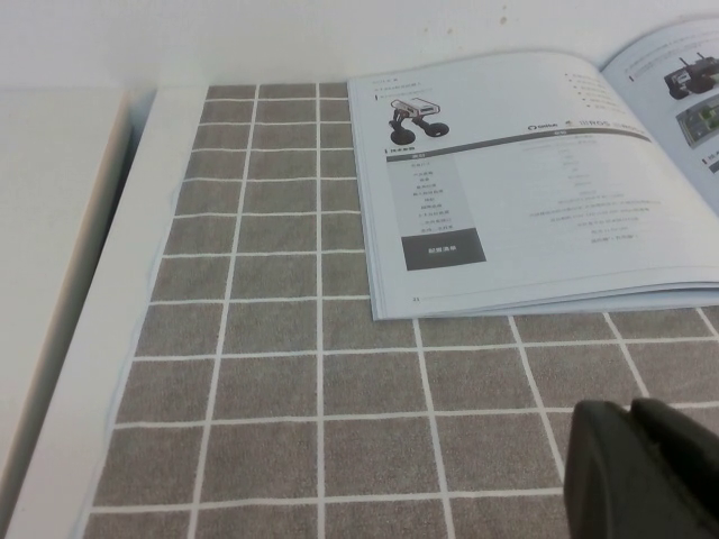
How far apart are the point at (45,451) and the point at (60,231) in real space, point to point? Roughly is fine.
17 cm.
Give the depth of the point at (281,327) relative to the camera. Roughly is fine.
35 cm.
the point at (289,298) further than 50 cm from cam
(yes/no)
No.
